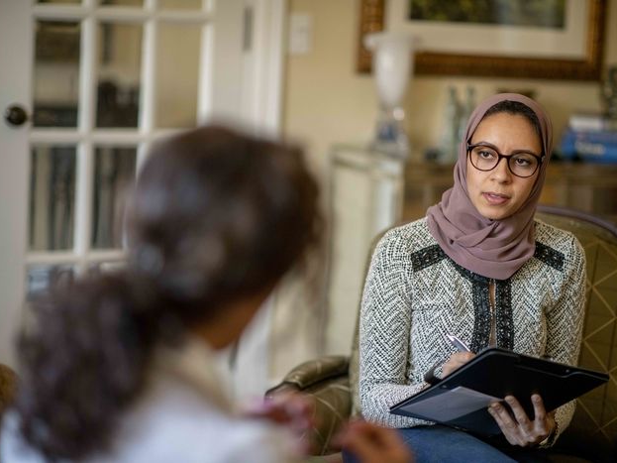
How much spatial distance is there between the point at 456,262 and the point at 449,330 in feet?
0.47

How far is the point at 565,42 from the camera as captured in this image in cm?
389

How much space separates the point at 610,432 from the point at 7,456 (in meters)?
1.56

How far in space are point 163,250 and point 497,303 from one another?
117 cm

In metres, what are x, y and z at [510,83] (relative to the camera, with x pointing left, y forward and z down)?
(-0.75, 3.87, -0.55)

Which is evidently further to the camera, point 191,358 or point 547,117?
point 547,117

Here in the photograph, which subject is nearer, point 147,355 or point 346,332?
point 147,355

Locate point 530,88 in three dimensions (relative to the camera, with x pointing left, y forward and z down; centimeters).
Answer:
(-83, 389, -53)

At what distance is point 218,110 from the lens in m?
3.48

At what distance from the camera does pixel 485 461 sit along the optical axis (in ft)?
6.14

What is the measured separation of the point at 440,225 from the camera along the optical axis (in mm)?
2116

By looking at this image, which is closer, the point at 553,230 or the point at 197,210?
the point at 197,210

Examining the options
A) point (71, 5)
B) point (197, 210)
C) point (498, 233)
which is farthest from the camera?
point (71, 5)

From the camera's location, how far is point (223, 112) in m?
3.46

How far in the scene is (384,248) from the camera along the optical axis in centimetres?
206

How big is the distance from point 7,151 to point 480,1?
174cm

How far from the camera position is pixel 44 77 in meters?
3.21

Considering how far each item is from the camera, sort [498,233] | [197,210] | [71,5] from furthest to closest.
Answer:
1. [71,5]
2. [498,233]
3. [197,210]

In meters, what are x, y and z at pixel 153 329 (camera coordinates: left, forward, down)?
(0.15, 1.03, 0.10)

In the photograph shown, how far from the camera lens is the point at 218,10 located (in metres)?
3.41

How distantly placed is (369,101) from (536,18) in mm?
710

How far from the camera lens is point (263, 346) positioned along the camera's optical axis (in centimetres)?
371

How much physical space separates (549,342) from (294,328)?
1035mm
